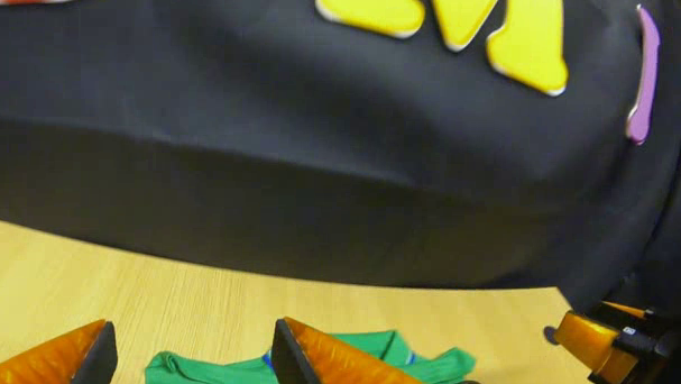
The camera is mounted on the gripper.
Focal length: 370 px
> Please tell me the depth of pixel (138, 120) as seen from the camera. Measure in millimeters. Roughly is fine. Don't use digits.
Three hundred three millimetres
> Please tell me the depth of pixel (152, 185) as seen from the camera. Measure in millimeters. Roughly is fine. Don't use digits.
Three hundred thirty-five millimetres
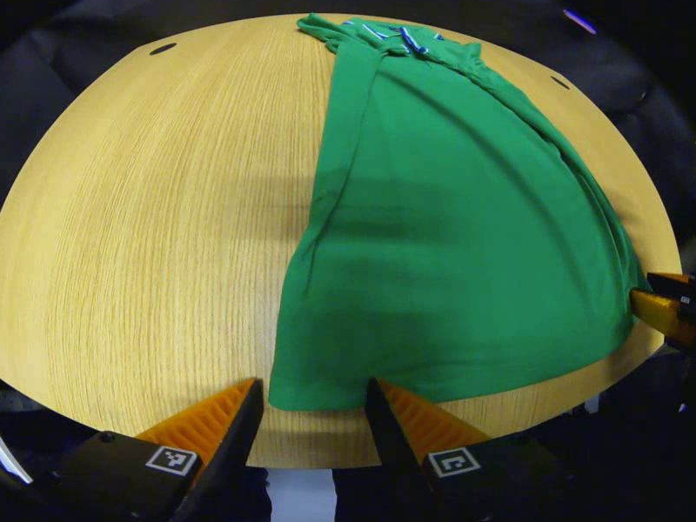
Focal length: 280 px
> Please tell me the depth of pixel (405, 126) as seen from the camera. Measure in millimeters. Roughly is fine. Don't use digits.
One hundred eighty-six millimetres
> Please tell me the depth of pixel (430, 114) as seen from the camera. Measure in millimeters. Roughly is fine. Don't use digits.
One hundred ninety-four millimetres
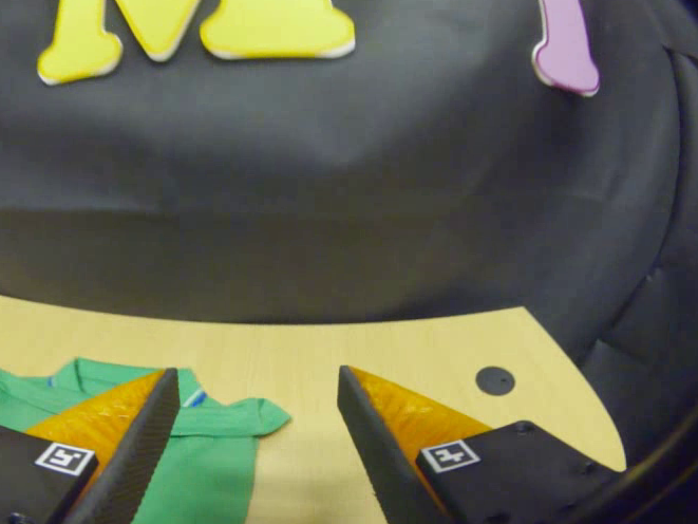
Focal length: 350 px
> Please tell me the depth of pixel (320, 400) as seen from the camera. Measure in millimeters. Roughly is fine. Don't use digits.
Three hundred twenty-four millimetres
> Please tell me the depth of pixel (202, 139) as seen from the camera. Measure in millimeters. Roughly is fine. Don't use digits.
Two hundred eighty-six millimetres
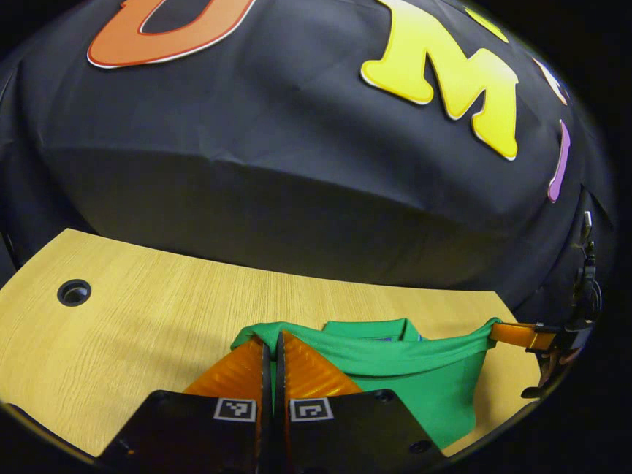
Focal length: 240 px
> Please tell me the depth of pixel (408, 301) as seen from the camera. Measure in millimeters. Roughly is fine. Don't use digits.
Four hundred forty-two millimetres
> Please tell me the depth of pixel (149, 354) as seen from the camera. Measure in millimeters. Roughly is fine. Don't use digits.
One hundred eighty-seven millimetres
